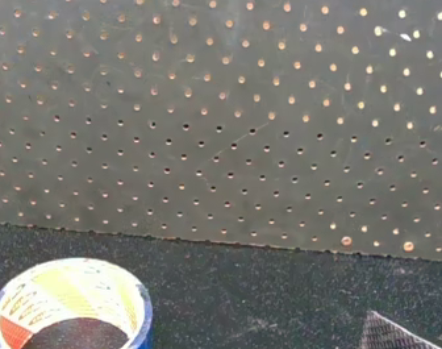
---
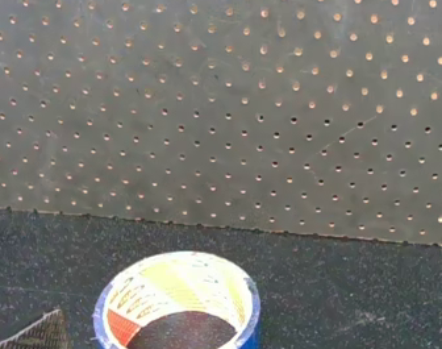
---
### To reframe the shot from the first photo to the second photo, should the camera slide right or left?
left

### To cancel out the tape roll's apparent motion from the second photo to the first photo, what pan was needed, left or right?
left

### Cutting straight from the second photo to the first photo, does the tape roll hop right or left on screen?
left

